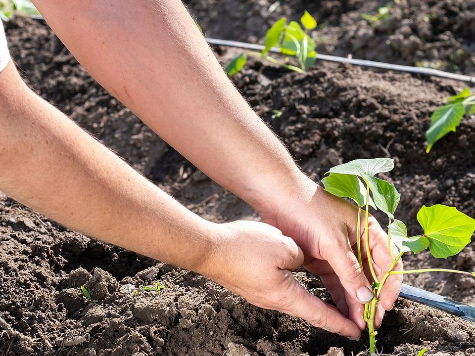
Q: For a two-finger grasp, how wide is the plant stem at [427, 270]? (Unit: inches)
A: About 0.1 inches.
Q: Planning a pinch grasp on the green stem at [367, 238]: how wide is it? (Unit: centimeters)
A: About 0.4 centimeters.
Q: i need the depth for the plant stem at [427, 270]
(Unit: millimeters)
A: About 859 millimeters.
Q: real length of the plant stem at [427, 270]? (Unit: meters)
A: About 0.076 meters.
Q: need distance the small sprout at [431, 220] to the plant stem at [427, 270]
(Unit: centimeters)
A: About 4.9 centimeters.
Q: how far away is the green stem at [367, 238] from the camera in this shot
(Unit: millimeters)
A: About 894 millimeters.
